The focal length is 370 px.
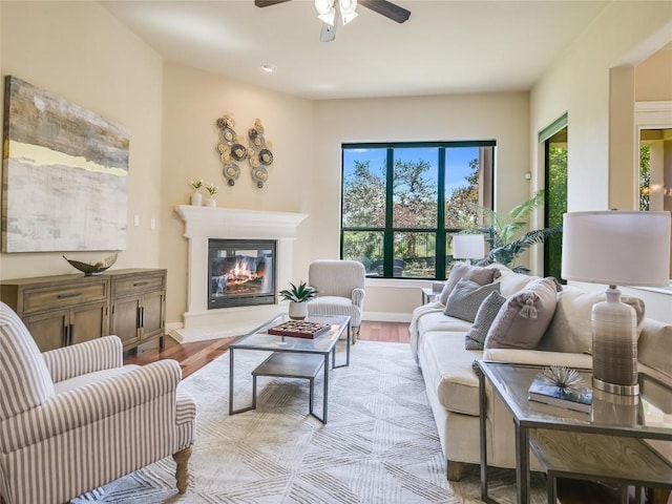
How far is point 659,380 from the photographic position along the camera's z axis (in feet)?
4.90

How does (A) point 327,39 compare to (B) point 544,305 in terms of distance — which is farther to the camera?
(A) point 327,39

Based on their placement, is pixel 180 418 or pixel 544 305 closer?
pixel 180 418

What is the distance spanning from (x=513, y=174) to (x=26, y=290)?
5.50 m

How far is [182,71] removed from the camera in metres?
4.59

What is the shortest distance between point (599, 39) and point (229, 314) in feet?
16.0

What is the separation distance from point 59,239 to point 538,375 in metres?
3.48

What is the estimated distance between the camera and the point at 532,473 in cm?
180

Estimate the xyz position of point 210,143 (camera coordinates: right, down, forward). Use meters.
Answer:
(-1.61, -1.40, 4.79)

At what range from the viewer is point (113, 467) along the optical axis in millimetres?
1451

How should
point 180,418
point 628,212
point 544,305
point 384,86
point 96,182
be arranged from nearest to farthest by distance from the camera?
point 628,212, point 180,418, point 544,305, point 96,182, point 384,86

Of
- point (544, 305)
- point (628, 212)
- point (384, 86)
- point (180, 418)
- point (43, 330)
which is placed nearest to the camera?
point (628, 212)

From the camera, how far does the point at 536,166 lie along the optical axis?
496cm

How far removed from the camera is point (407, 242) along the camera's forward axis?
18.4 feet

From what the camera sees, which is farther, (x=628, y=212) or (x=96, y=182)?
(x=96, y=182)

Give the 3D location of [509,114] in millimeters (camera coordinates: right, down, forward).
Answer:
(2438, -1922, 5223)

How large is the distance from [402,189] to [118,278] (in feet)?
12.9

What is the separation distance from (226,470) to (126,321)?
2.13 metres

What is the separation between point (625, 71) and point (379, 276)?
3.61 metres

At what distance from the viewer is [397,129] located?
5465 mm

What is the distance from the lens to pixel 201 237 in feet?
15.4

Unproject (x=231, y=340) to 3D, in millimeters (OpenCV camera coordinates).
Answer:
(-1218, 1034, 4340)

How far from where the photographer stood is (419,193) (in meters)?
5.59
